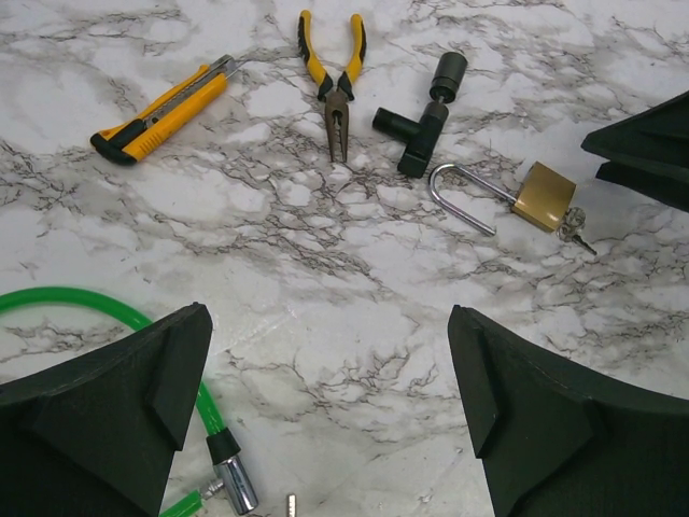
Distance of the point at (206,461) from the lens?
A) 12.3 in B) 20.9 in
A
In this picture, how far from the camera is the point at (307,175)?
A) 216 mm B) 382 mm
B
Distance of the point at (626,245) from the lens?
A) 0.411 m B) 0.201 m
A
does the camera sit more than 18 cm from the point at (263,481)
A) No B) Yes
B
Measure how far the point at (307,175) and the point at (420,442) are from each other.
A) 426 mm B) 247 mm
B
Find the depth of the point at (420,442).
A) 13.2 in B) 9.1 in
A
